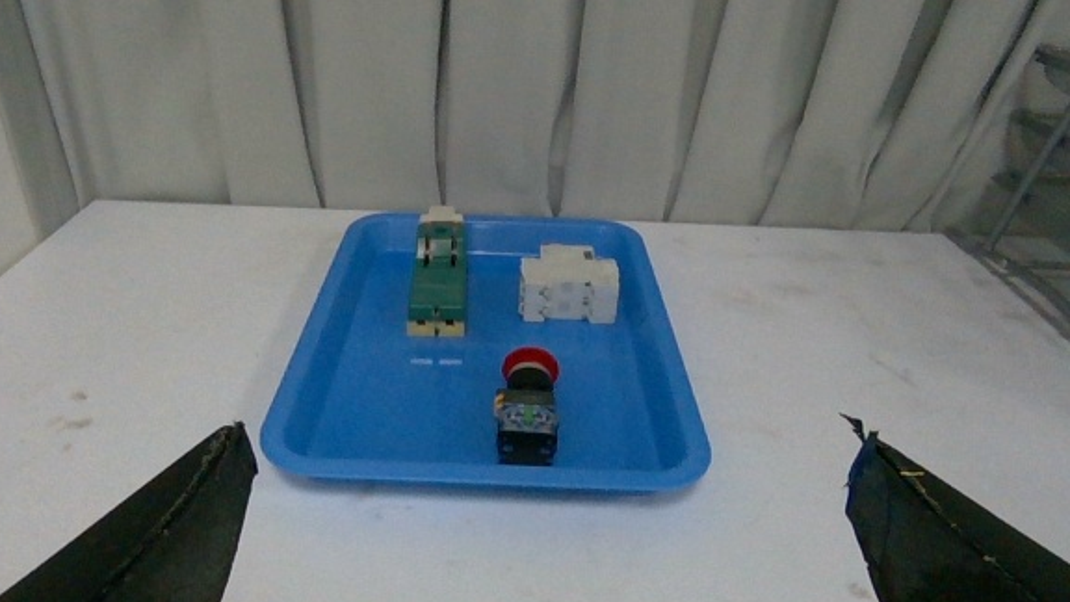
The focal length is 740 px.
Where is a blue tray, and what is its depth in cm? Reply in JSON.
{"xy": [366, 415], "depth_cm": 48.9}
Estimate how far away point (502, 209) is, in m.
0.747
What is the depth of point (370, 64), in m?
0.662
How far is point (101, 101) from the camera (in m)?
0.700
